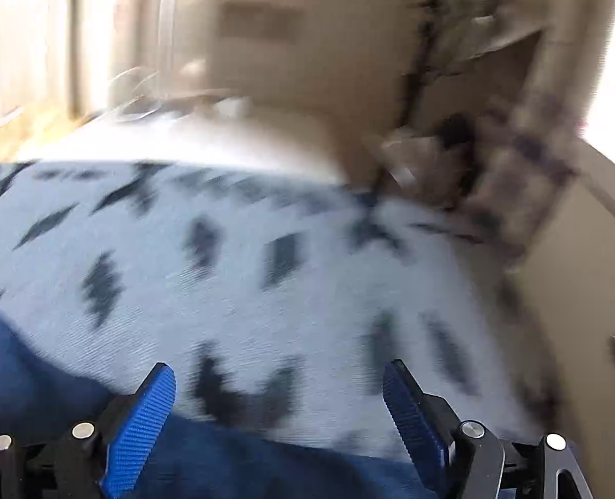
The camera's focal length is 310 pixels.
Work out how far point 411,195 is from the camera's viewpoint. [millimeters] Return JSON.
=> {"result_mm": 421}
Work out how far point 35,347 is from the camera's viewpoint. [millimeters] Return JSON.
=> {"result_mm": 134}
Work out how far the grey patterned blanket located at 227,264 is from the camera's viewpoint. [millimeters] Return JSON.
=> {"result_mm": 227}
Work out how far the pants located at 23,406 is from the camera's viewpoint. [millimeters] Return JSON.
=> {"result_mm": 90}
Work out how far point 245,125 is from the camera's viewpoint. [millimeters] Return JSON.
=> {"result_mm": 542}
Work out how far point 207,82 is from the camera's viewpoint. [millimeters] Return JSON.
=> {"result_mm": 621}
So how far away from us is point 383,264 in this picture? [millimeters] Return JSON.
=> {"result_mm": 266}
